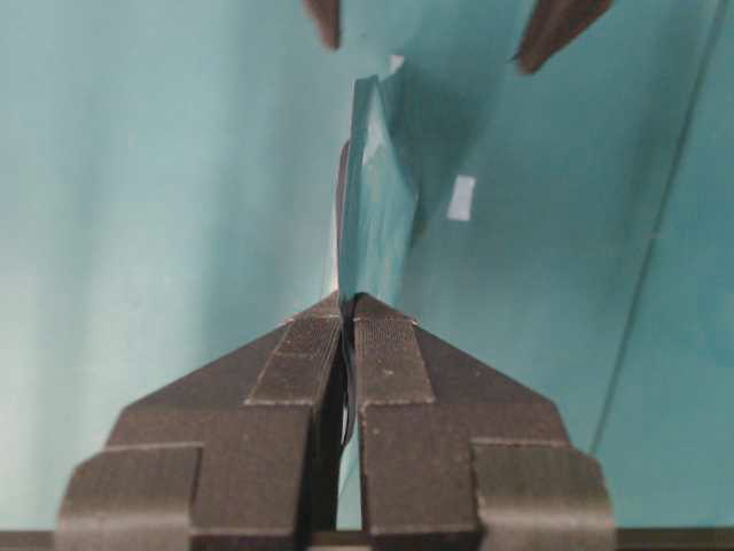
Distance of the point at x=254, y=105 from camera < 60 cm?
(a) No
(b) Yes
(b)
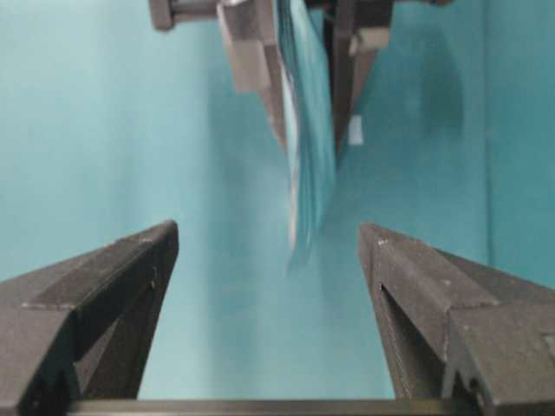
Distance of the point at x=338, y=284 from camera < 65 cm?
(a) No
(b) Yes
(b)
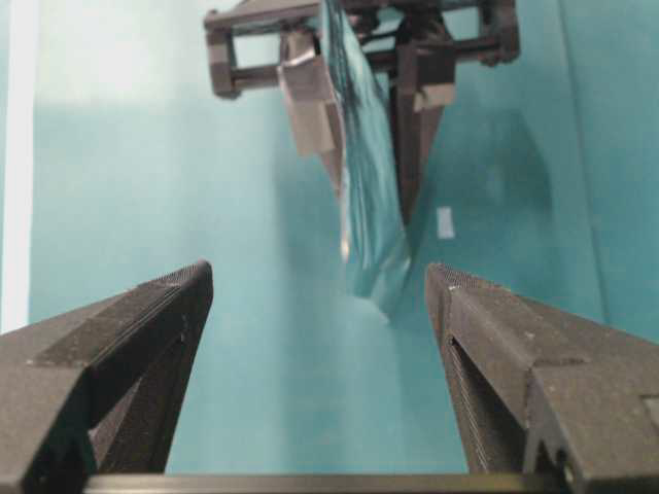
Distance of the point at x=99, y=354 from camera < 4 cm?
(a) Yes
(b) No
(b)
